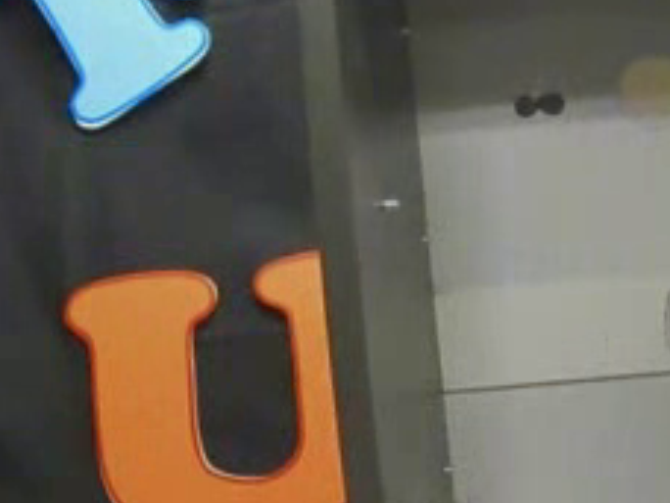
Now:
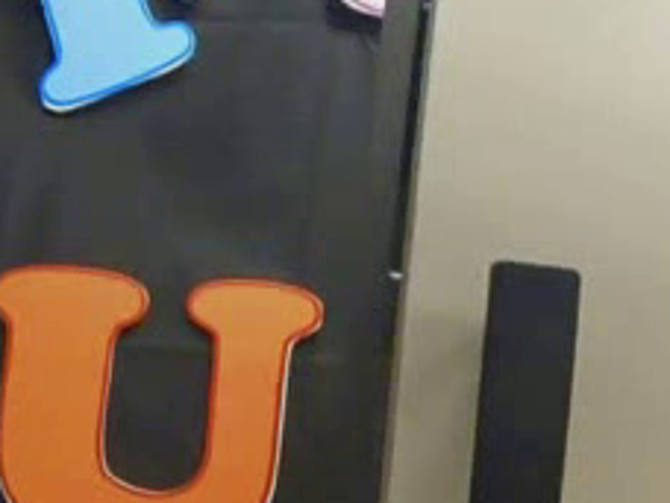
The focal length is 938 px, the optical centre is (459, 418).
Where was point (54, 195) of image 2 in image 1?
[106, 209]
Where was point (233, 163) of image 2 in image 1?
[269, 143]
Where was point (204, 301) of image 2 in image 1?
[269, 282]
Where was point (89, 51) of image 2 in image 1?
[109, 65]
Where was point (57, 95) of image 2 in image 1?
[88, 113]
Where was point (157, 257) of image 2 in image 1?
[216, 248]
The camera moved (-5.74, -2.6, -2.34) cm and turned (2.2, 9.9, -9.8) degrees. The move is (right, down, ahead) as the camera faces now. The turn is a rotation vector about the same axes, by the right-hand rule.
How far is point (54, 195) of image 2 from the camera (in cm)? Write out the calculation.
Same point in image 1: (106, 209)
Lens distortion: too large to triangulate
Depth ≈ 80.4 cm
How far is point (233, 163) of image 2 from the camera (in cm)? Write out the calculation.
Same point in image 1: (269, 143)
Lens distortion: too large to triangulate
Depth ≈ 82.7 cm
